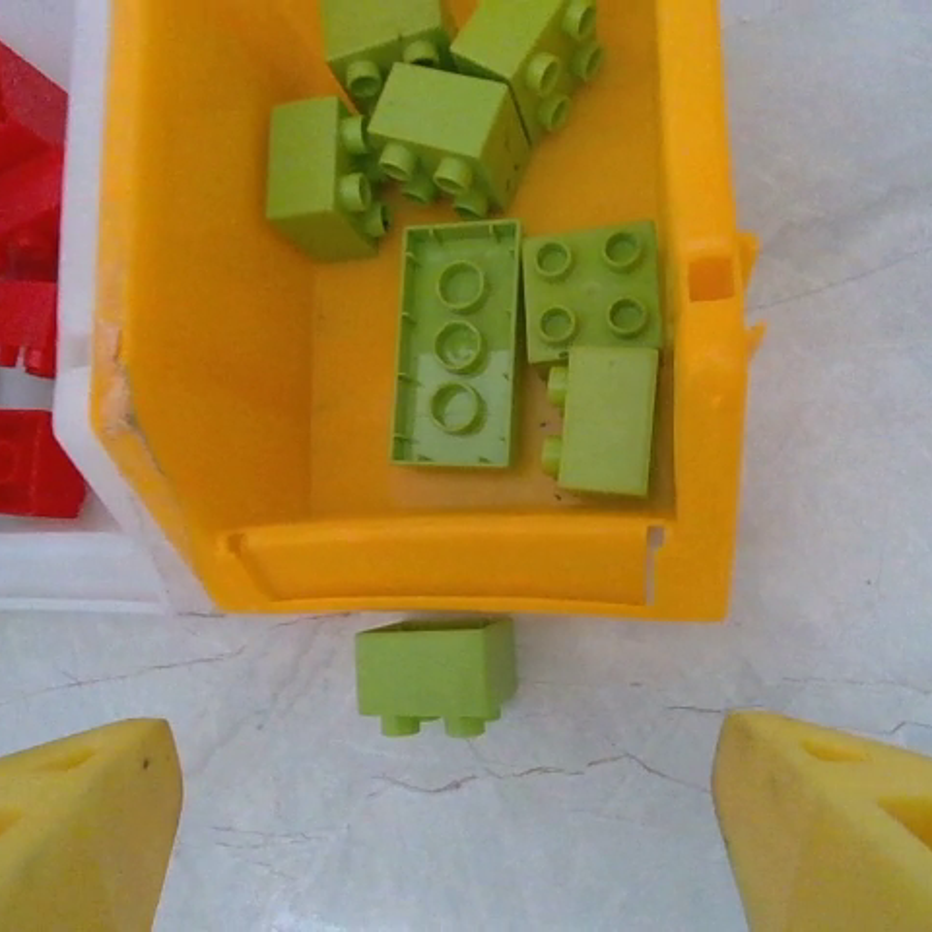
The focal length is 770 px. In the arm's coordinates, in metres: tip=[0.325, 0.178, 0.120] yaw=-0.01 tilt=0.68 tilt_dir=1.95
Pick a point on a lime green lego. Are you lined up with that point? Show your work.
Lime green lego: pixel (426, 670)
Spot straight below the gripper: (567, 669)
Offset right in the image: about -0.027 m
Offset up in the image: about 0.002 m
Image right, in the arm's axes = (cos(yaw), sin(yaw)) = (cos(-0.01), sin(-0.01)) = (1.000, -0.010)
Image up, in the arm's axes = (-sin(yaw), cos(yaw)) = (0.010, 1.000)
Move = offset right * image right + offset up * image up = -0.027 * (1.000, -0.010) + 0.002 * (0.010, 1.000) = (-0.027, 0.002) m
Target = tip + move = (0.325, 0.178) + (-0.027, 0.002) = (0.298, 0.180) m
Length of the move = sqrt((-0.027)^2 + 0.002^2) = 0.027 m
Lined up (within 0.02 m)? 0.027 >= 0.02, so no
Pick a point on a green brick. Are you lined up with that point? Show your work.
Green brick: pixel (327, 208)
Spot straight below the gripper: (567, 669)
Offset right in the image: about -0.049 m
Offset up in the image: about 0.114 m
Image right, in the arm's axes = (cos(yaw), sin(yaw)) = (cos(-0.01), sin(-0.01)) = (1.000, -0.010)
Image up, in the arm's axes = (-sin(yaw), cos(yaw)) = (0.010, 1.000)
Move = offset right * image right + offset up * image up = -0.049 * (1.000, -0.010) + 0.114 * (0.010, 1.000) = (-0.048, 0.114) m
Target = tip + move = (0.325, 0.178) + (-0.048, 0.114) = (0.277, 0.292) m
Length of the move = sqrt((-0.048)^2 + 0.114^2) = 0.124 m
Lined up (within 0.02 m)? 0.124 >= 0.02, so no
